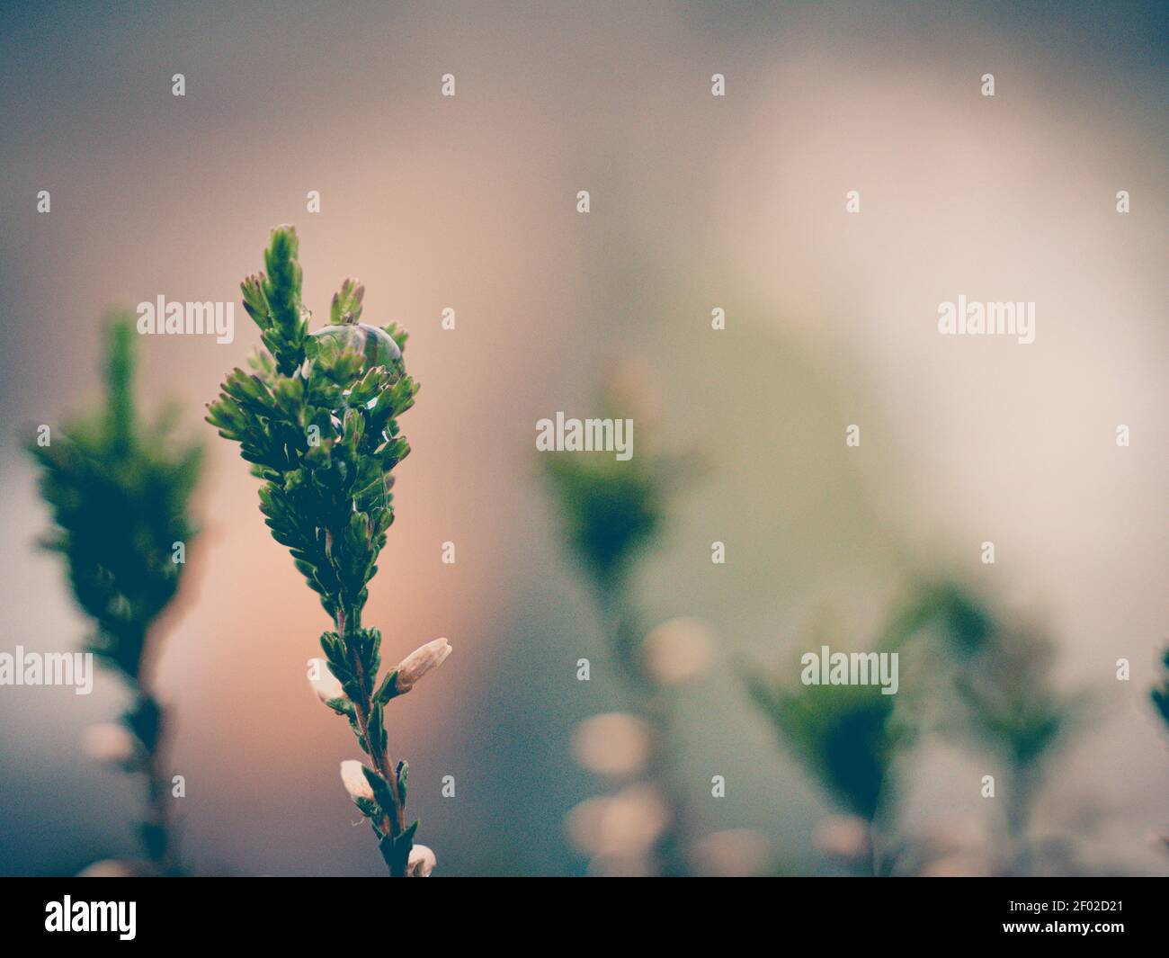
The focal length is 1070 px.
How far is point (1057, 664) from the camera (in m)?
0.095
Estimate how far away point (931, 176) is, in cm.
9.7
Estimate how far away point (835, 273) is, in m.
0.097
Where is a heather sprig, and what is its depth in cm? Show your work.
Position in the image: (334, 502)
Edge pixels: (287, 226), (398, 872)
Span in the image = sqrt((398 - 287)**2 + (872 - 226)**2) = 655 px
Actual span ~ 4.5 cm
Depth = focal length * actual span / span in the image = 1070 * 4.5 / 655 = 7.4 cm
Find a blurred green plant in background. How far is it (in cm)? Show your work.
Position in the image: (125, 558)
Edge pixels: (111, 319), (158, 872)
Span in the image = sqrt((158 - 111)**2 + (872 - 319)**2) = 555 px
Actual span ~ 4.3 cm
Depth = focal length * actual span / span in the image = 1070 * 4.3 / 555 = 8.3 cm
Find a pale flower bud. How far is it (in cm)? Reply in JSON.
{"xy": [614, 744], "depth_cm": 9.6}
